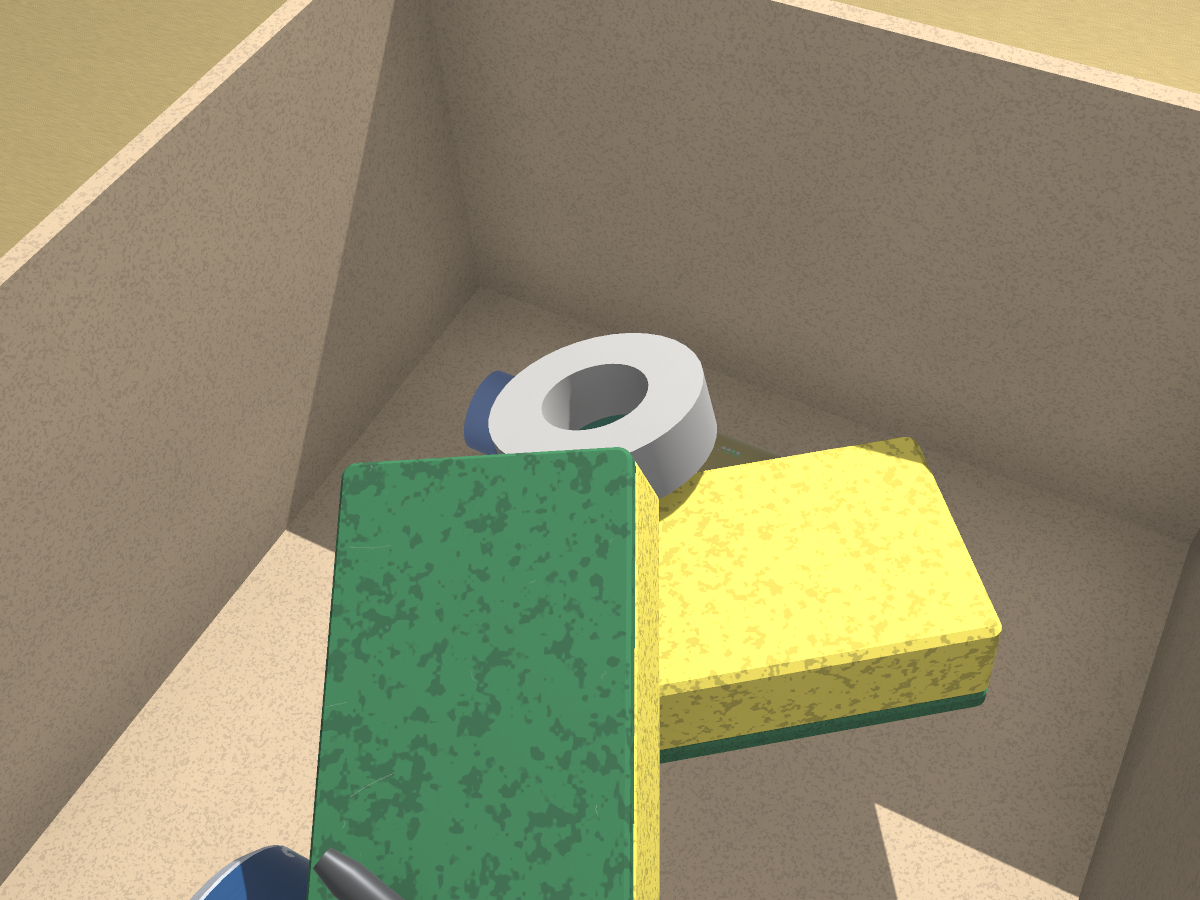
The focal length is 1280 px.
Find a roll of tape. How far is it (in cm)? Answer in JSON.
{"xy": [612, 388], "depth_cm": 38.8}
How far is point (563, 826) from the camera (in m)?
0.276
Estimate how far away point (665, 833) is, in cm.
38.8
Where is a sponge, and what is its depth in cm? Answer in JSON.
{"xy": [814, 601], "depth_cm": 33.7}
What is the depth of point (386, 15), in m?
0.406
